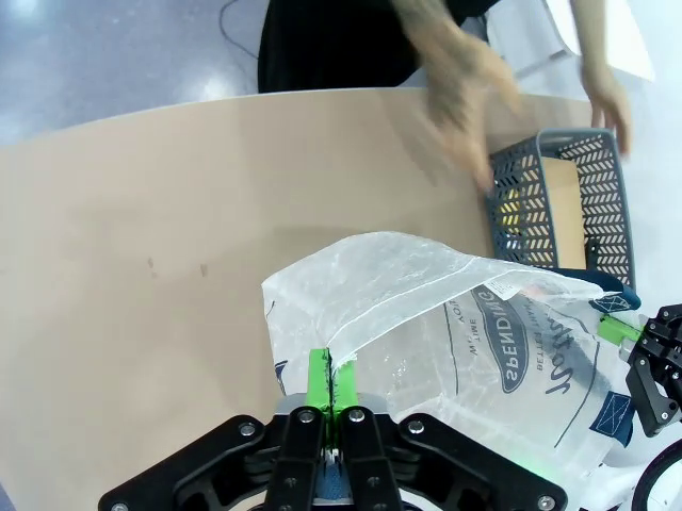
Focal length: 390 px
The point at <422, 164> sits 20 in from the camera.
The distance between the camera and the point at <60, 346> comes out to 13 in.
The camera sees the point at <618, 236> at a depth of 18 in.
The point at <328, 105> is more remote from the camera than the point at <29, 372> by 5 in.
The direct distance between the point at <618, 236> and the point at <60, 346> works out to 29 in.
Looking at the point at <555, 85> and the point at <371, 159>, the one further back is the point at <555, 85>.
